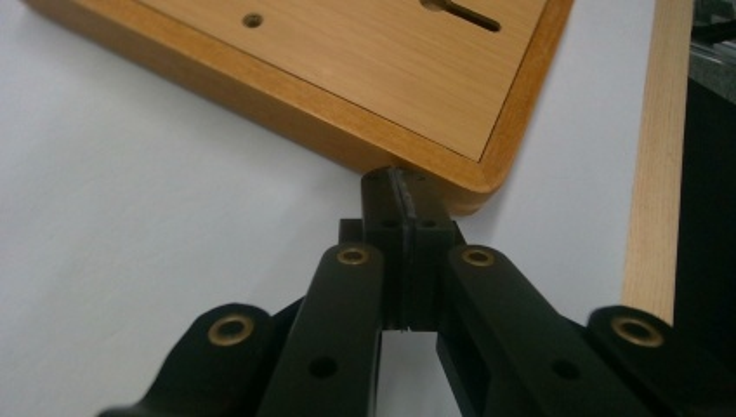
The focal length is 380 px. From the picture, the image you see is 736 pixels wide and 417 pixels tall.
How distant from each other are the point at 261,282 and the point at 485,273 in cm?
8.6

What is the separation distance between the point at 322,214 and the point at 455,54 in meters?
0.082

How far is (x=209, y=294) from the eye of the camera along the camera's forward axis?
12.9cm

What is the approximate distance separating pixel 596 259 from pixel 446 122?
0.257 feet

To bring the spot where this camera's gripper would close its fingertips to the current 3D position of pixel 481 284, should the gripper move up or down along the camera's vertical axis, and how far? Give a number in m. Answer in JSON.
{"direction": "down", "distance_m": 0.018}

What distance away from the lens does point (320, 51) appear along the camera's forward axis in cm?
14.2

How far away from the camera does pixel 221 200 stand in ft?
0.466

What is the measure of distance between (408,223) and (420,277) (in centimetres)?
1.2

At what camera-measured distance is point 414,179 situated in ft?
0.358

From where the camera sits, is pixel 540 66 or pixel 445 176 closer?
pixel 445 176

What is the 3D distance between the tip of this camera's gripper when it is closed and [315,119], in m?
0.044

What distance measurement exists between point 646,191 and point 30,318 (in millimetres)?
234

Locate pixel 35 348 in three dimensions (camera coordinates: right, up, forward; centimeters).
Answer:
(-10.4, -4.4, 11.7)

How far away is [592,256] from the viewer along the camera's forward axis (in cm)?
14.5

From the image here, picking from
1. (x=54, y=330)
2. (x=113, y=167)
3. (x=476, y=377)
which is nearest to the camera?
(x=476, y=377)

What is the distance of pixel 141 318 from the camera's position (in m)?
0.124

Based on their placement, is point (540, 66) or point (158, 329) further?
point (540, 66)

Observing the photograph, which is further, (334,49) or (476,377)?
(334,49)

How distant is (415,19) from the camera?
15.4 centimetres

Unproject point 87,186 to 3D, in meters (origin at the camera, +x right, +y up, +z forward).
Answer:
(-0.104, 0.008, 0.138)

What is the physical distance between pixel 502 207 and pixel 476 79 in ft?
0.168

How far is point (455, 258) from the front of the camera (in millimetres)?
75

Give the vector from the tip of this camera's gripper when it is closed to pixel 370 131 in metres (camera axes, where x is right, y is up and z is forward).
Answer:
(-0.004, 0.022, 0.023)

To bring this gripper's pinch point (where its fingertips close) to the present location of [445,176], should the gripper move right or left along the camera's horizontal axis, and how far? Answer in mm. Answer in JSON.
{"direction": "right", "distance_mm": 21}

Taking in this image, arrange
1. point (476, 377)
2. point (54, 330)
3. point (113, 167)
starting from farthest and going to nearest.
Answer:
point (113, 167)
point (54, 330)
point (476, 377)

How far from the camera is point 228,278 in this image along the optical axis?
13.1 centimetres

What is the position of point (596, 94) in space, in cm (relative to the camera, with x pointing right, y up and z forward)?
(10.8, 5.4, 17.8)
